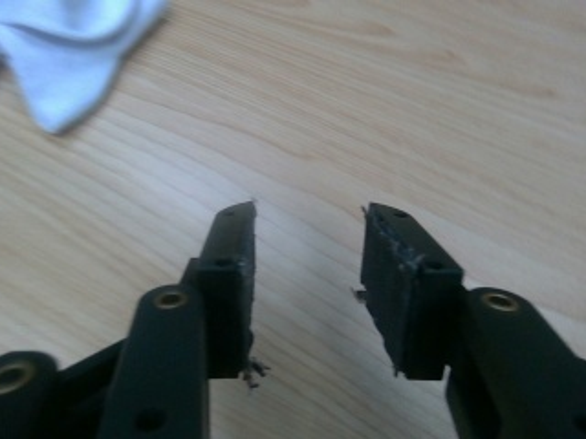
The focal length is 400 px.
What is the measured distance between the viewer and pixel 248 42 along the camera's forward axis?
0.656 ft

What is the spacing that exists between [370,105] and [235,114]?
0.063 metres

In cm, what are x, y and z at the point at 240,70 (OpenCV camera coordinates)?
(-2.5, -7.2, 19.1)

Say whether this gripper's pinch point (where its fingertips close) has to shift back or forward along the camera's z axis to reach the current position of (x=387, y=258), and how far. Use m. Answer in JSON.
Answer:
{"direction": "back", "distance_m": 0.025}

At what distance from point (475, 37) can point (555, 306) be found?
145mm

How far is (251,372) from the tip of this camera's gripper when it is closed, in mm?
49

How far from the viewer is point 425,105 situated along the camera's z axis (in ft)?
0.627

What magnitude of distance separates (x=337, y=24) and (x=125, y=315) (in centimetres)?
17.8

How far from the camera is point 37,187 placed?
0.152 metres

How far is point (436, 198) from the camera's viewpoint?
167mm

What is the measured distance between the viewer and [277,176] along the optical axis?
165mm

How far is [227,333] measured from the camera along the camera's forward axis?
7.6cm

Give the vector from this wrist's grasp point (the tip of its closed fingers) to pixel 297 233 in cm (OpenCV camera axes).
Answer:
(-0.1, -0.1, 4.1)

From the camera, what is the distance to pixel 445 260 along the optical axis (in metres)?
0.077

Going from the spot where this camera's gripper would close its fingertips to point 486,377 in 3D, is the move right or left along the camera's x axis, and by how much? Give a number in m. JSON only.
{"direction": "right", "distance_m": 0.026}

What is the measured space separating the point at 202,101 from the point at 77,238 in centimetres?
8.1

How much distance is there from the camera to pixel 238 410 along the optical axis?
0.124 meters

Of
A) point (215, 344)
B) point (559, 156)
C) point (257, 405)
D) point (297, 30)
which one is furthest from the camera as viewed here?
point (297, 30)

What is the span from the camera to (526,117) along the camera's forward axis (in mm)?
193

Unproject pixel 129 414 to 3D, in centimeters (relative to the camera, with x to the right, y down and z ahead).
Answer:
(-2.0, 2.4, 4.7)

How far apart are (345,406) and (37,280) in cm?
11.4

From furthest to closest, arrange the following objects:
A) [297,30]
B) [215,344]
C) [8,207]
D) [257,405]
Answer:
[297,30], [8,207], [257,405], [215,344]

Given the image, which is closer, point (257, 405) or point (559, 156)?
point (257, 405)

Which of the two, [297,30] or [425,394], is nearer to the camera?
[425,394]

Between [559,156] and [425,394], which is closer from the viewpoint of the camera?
[425,394]

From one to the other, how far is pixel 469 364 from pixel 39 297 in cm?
13.5

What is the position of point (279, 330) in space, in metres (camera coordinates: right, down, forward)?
(-0.005, 0.038, 0.137)
